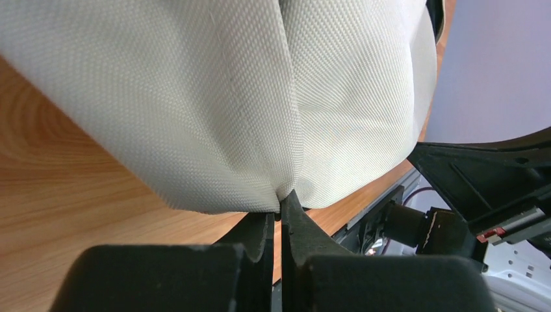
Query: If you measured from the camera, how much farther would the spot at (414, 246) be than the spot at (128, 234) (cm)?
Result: 31.4
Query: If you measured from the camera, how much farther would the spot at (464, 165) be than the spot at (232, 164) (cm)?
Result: 12.9
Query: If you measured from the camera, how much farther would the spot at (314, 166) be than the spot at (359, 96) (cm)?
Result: 2.1
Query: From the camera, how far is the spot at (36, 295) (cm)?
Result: 11.1
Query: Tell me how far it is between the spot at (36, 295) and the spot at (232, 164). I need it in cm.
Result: 9.6
